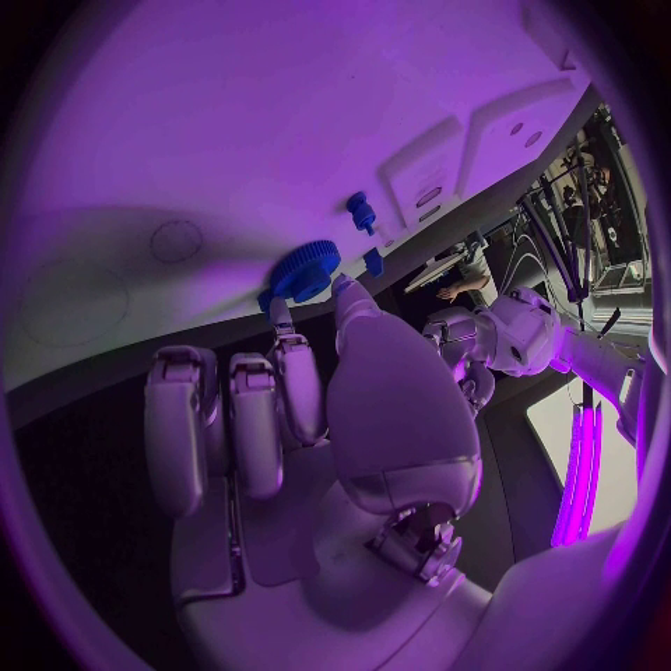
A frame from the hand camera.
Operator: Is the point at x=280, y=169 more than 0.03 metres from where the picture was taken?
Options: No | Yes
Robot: Yes
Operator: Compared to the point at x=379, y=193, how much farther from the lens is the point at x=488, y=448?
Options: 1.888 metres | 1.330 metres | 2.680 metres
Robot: 1.330 metres
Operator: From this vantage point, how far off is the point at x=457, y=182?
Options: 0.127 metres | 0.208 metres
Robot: 0.127 metres
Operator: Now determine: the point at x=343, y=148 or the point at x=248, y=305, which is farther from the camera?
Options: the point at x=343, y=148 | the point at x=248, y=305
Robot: the point at x=248, y=305
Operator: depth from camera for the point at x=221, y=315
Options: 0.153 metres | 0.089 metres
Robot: 0.153 metres
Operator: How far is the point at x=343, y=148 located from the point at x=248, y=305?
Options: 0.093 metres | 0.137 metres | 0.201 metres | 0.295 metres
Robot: 0.137 metres
